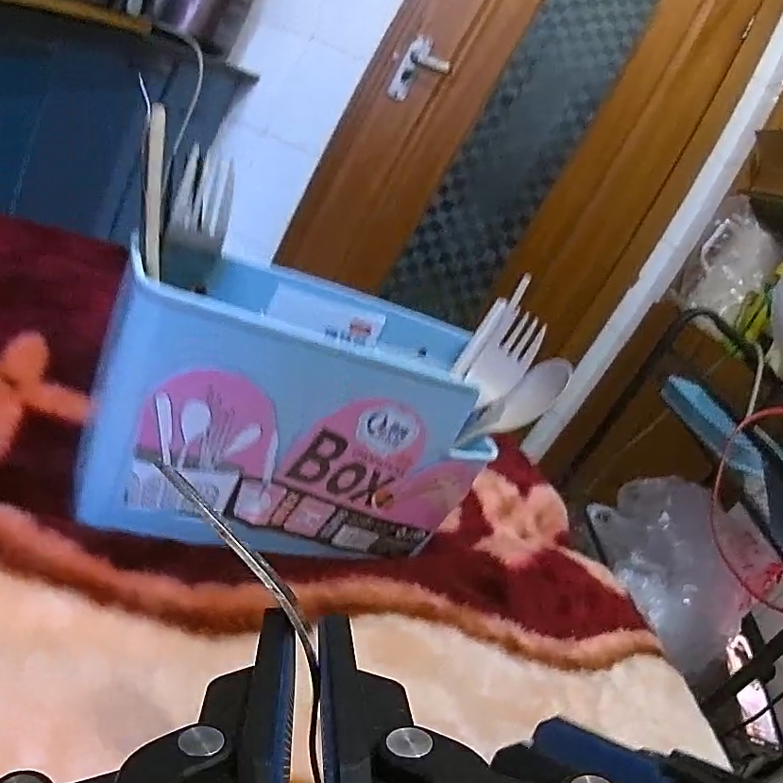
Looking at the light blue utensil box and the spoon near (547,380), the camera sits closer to the light blue utensil box.
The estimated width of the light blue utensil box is 124 mm.
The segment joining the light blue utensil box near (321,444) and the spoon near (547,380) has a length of 140 mm.
